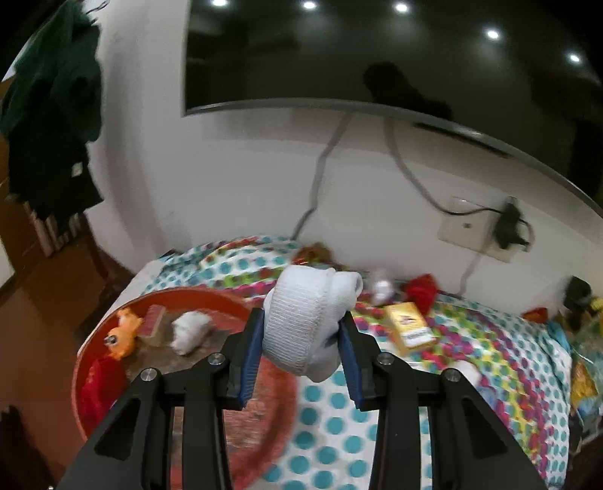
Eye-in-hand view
The depth of the rolled white sock at <307, 320> is 10.4cm.
In this image, the depth of the surface at <173, 258> is roughly 63.6cm.
As the crow flies, the surface at <173, 258> to the rolled white sock at <307, 320> is 66.1cm.
Subtracting the depth of the surface at <237, 325> from that of the surface at <157, 171> gives 26.5cm.
The actual distance between the surface at <157, 171> and the surface at <290, 92> is close to 56.5cm.
Comparing the surface at <363, 240> with the surface at <290, 92>, the nearer to the camera is the surface at <290, 92>.
Relative to the camera, the surface at <250, 247> sits at a depth of 47.6cm.
From the lens, the surface at <381, 154> is about 35.2cm away.
